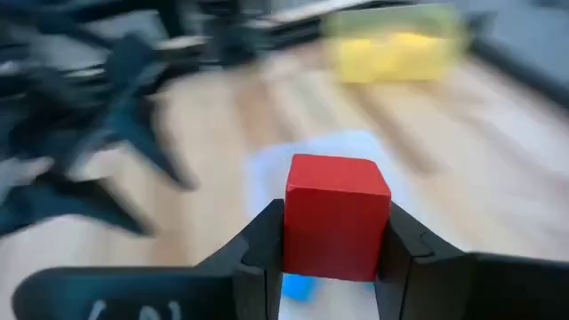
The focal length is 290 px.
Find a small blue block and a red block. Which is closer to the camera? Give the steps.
Small blue block: at (299, 284), depth ≈ 25.1 cm
Red block: at (339, 194), depth ≈ 7.8 cm
Depths: 7.8 < 25.1
Closer: red block
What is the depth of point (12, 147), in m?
0.174
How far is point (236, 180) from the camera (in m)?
0.368
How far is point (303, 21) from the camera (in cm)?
63.1
